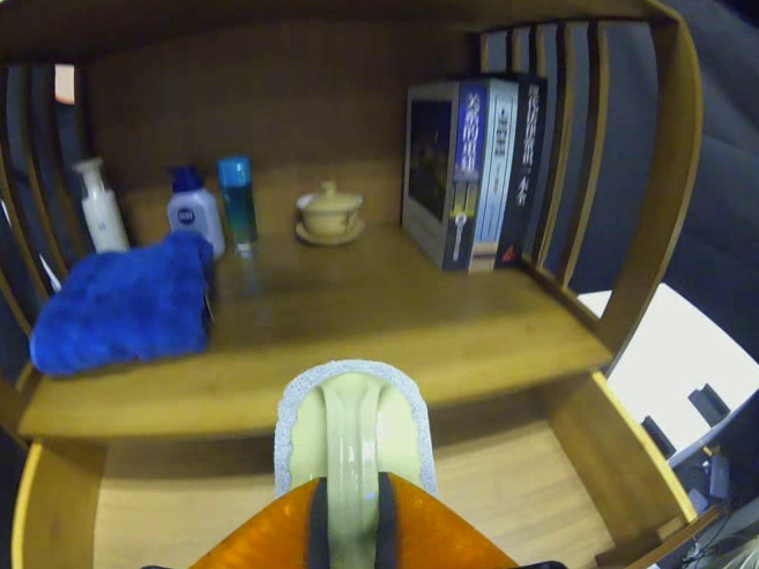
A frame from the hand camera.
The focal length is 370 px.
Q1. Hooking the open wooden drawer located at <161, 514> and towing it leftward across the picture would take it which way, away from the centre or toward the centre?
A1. away from the centre

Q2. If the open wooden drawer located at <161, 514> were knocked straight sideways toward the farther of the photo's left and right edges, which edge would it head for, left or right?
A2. right

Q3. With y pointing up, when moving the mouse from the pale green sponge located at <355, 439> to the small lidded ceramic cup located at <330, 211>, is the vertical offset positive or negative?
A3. positive

